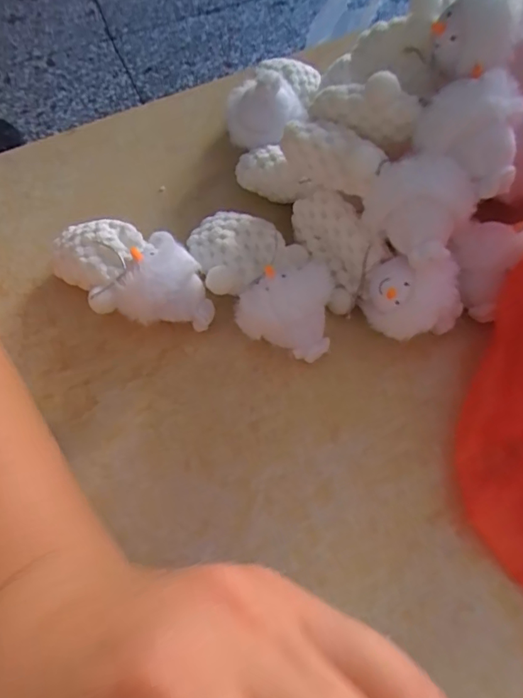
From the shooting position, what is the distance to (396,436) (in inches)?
8.22

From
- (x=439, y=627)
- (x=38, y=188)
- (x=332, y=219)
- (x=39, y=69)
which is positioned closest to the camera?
(x=439, y=627)

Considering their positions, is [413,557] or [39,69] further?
[39,69]

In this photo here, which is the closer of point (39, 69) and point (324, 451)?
point (324, 451)

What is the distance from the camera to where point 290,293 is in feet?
0.685

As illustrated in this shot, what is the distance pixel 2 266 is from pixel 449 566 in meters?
0.257

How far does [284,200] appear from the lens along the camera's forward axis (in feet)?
0.870

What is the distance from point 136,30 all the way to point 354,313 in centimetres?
203.9

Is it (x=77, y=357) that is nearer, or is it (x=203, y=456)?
(x=203, y=456)

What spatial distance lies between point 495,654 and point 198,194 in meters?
0.253

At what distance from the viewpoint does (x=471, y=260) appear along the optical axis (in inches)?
8.57

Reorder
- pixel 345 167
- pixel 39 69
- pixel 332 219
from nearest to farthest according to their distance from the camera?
pixel 345 167 → pixel 332 219 → pixel 39 69

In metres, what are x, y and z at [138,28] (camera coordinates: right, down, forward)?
(-0.456, -1.188, 1.828)

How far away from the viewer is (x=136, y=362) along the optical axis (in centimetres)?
23.2

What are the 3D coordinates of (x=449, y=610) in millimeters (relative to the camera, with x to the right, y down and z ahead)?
(66, 92, 177)

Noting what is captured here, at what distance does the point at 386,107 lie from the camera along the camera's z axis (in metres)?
0.198

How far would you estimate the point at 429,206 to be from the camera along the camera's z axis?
0.189 m

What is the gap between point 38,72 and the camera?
68.94 inches

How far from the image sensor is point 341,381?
0.223 m

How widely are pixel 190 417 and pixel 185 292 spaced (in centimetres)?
5.5

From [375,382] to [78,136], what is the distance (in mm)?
244

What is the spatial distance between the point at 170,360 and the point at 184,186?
0.379 ft

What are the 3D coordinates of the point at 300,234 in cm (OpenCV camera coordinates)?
(1.9, -5.6, 24.1)
